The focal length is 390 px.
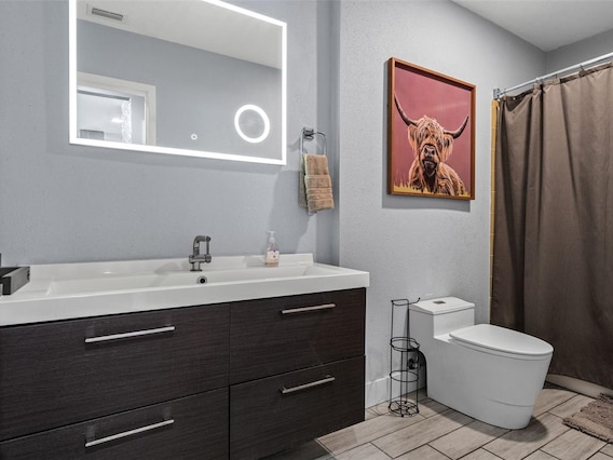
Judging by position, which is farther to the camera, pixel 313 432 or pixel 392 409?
pixel 392 409

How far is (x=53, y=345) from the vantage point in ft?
3.56

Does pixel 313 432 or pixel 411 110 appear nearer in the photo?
pixel 313 432

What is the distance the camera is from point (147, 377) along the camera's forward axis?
1.22 m

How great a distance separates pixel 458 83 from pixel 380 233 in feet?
4.02

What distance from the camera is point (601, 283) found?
7.63 ft

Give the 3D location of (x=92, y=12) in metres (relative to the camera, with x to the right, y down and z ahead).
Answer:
(-0.86, -0.87, 1.58)

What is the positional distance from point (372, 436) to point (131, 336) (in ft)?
4.36

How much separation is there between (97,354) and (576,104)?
2929 millimetres

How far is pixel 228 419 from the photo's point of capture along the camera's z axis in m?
1.37

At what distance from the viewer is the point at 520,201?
8.94ft

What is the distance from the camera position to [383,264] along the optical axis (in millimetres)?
2271

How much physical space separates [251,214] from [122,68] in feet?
2.73

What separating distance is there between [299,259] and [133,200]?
2.76 ft

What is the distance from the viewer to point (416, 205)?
7.97 feet

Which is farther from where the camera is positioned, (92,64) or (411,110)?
(411,110)

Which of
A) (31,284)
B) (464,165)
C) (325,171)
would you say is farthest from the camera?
(464,165)

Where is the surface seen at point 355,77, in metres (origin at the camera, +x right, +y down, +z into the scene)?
(0.28, -0.85, 2.15)

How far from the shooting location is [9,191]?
144cm

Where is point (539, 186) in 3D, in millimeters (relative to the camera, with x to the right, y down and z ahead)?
(1605, -302, 2619)

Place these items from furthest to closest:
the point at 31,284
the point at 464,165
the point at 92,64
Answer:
the point at 464,165 > the point at 92,64 > the point at 31,284

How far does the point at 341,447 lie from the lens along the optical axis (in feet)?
5.95

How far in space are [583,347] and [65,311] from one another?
110 inches
